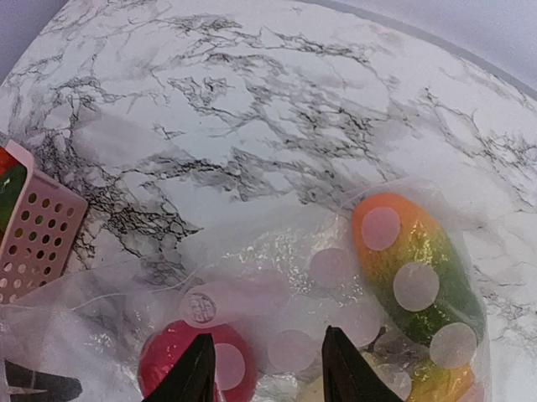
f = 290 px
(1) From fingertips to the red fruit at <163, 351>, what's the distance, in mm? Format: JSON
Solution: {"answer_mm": 77}
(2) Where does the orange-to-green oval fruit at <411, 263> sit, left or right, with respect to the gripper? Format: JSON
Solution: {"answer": "right"}
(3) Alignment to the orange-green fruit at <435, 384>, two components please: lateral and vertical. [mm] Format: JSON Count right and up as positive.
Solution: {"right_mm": 88, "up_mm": -48}
